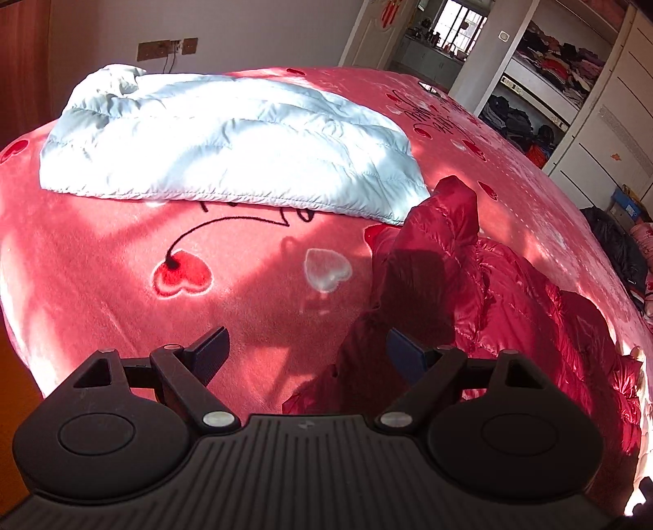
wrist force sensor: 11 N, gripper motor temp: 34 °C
Depth to the surface at (452, 166), please. Reply in plain English.
Roughly 51.5 centimetres.
Depth to the pink heart-print blanket at (102, 261), please. Reply in plain English.
That's 18.3 centimetres.
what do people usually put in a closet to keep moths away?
mothballs or cedar blocks
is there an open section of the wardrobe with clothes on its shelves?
yes, clothes are piled on the open shelves.
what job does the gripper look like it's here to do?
folding jackets
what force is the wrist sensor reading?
the wrist force sensor reads 11 N.
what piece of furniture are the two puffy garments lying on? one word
bed
